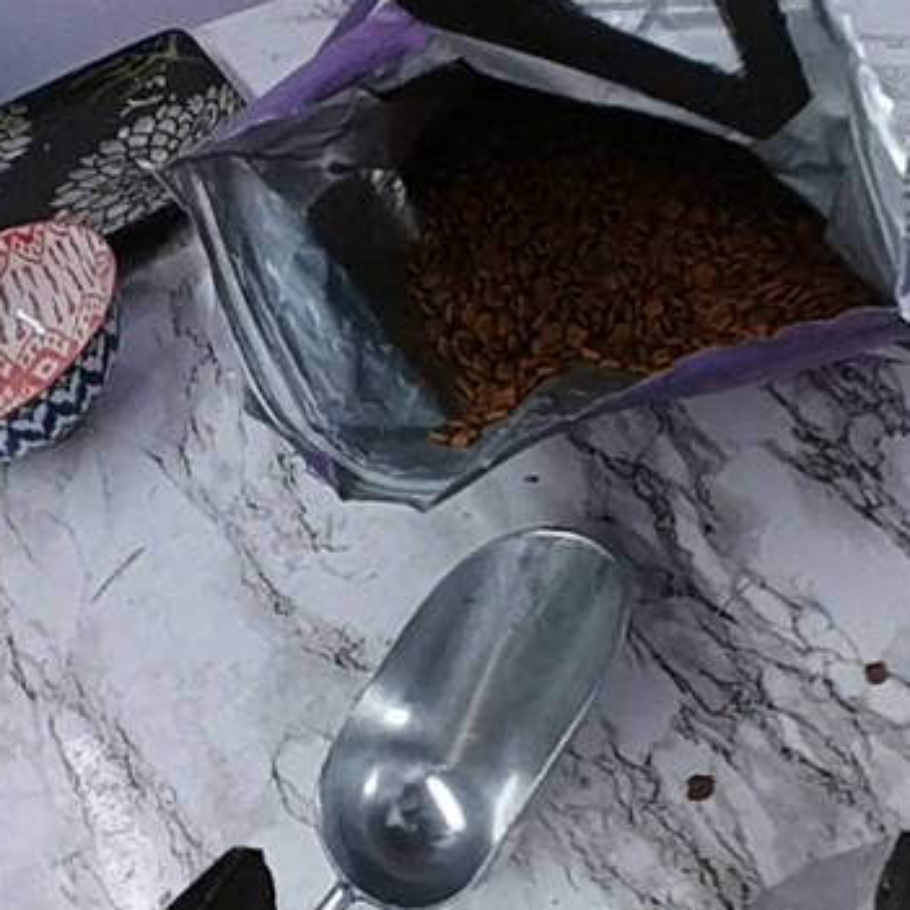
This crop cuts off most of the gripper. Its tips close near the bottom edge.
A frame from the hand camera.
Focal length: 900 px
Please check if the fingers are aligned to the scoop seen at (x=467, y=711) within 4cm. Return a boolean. False
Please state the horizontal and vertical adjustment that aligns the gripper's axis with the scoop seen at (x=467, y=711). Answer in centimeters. 2.9cm to the left, 8.6cm down
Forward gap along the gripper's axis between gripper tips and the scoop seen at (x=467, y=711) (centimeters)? 12.4cm
